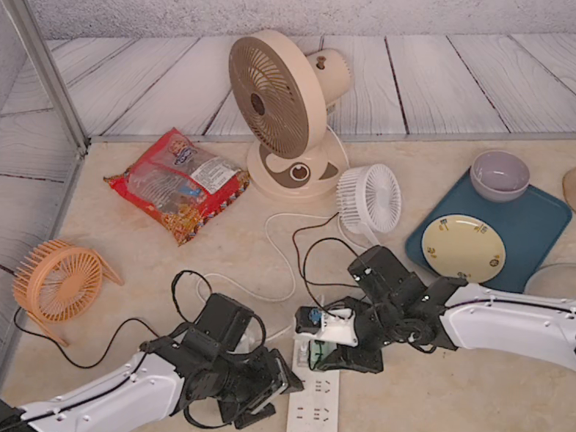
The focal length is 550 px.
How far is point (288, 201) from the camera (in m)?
1.11
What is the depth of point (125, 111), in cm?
122.5
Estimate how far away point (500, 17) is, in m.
1.05
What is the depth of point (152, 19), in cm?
104.8
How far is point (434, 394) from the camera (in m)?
0.87
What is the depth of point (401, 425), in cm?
84.3
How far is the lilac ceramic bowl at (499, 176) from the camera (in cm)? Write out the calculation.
Real size ≈ 12.1 cm
Edges: (468, 176), (530, 176)
Size in pixels = 530 - 468 = 62 px
Distance from the camera = focal length · real size / size in pixels = 550 · 12.1 / 62 = 107.3 cm
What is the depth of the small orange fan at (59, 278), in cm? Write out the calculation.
Real size ≈ 14.8 cm
Edges: (32, 244), (86, 312)
Size in pixels = √((86 - 32)² + (312 - 244)²) = 87 px
Distance from the camera = focal length · real size / size in pixels = 550 · 14.8 / 87 = 93.6 cm
